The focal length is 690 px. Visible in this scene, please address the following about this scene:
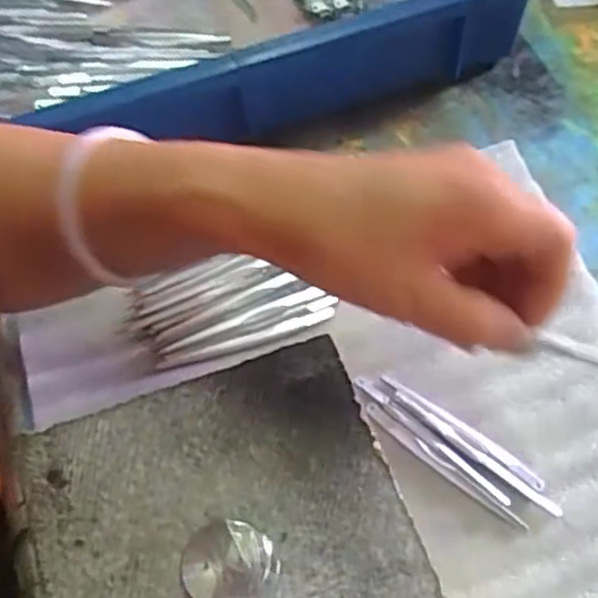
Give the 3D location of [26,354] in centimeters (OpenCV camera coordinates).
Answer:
(-15.1, 3.5, 41.5)

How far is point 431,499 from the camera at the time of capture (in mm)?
336

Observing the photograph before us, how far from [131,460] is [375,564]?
11.8cm

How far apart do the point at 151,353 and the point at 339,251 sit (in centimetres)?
19.4

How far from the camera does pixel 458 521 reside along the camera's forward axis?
0.330m

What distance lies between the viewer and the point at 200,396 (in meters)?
0.323

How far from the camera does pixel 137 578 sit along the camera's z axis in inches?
11.23

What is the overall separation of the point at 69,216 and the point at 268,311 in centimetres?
14.0

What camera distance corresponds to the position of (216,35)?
515 millimetres

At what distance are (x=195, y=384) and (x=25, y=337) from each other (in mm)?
144

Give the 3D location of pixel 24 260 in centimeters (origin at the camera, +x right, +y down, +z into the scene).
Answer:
(-11.3, -1.4, 31.2)

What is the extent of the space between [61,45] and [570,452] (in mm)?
427

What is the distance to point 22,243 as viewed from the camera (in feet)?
0.994

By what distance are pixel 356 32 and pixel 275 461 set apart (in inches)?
9.85

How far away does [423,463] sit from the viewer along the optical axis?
0.345 meters

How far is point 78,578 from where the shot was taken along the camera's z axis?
288mm

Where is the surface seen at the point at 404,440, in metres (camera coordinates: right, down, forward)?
(0.056, 0.076, 0.351)

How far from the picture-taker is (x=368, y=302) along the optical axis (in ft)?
0.831
